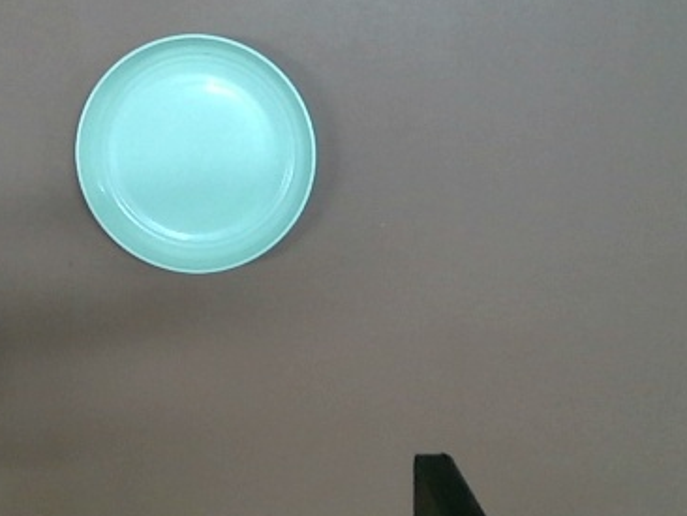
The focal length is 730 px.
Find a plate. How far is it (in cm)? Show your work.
Location: (196, 134)
Opposite edges: (110, 69), (280, 239)
Size in pixels = sqrt((280 - 110)^2 + (239 - 69)^2) = 240 px
Physical size ≈ 20.0 cm
Distance = focal length * physical size / size in pixels = 730 * 20.0 / 240 = 60.8 cm
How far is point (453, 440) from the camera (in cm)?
66.8
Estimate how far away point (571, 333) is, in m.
0.648
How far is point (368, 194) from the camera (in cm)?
62.7
